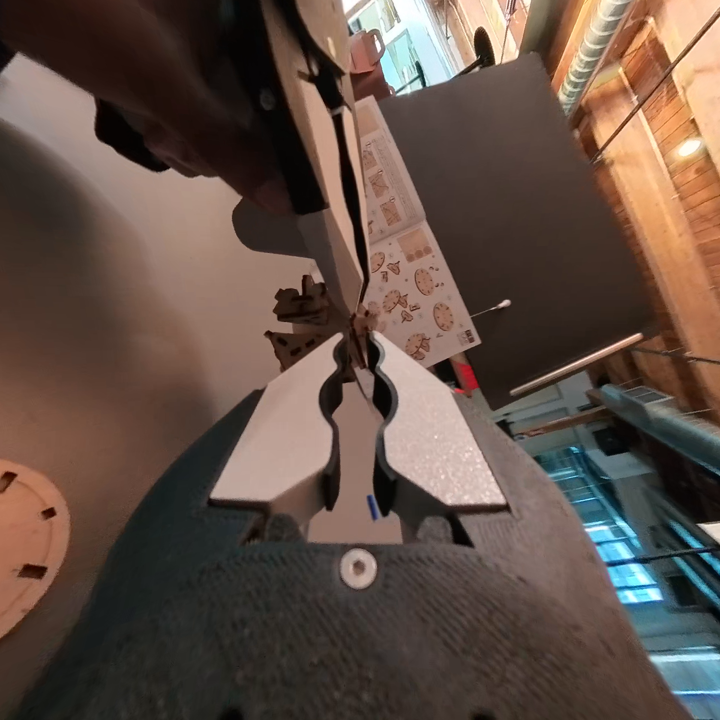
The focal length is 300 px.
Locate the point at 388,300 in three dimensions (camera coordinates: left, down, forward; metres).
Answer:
(-0.037, -0.078, 0.400)

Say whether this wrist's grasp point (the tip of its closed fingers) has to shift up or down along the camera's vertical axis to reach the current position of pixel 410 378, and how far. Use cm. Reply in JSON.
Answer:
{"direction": "down", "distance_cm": 2.0}

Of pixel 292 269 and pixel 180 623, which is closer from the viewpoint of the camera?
pixel 180 623

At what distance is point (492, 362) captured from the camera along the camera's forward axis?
1.388 feet

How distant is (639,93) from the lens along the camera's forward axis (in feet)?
10.586

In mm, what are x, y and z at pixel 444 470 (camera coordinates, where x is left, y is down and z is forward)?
(-20, 26, 71)

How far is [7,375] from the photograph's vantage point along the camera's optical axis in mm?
106

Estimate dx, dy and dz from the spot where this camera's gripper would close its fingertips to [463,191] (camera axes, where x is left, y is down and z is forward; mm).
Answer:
(-148, -227, 279)

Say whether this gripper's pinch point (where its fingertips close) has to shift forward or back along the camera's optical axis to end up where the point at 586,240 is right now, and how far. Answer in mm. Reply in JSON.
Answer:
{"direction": "forward", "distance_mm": 289}

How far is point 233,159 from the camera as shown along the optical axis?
0.122 m

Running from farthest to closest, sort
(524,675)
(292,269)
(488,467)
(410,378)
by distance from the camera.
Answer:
1. (292,269)
2. (410,378)
3. (488,467)
4. (524,675)

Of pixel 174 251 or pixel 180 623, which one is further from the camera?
pixel 174 251

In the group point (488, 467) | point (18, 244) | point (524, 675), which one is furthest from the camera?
point (18, 244)

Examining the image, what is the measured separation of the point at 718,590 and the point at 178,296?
7.492 m

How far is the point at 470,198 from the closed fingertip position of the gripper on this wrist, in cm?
38.7

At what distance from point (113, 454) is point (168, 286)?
10.4cm

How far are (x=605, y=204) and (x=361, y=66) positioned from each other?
2.028 metres

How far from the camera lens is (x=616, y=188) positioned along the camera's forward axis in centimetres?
392.7

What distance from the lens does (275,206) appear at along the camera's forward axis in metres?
0.132

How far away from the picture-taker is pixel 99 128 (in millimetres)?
145

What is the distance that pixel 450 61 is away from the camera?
4.806 m

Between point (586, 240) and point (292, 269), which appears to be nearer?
point (292, 269)

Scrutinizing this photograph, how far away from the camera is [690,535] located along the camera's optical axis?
462.8 centimetres

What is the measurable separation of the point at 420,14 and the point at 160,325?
743.8cm

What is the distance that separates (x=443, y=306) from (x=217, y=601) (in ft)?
1.299

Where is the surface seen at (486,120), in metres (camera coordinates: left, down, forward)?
(-0.185, -0.351, 0.443)

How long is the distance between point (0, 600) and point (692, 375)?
19.045ft
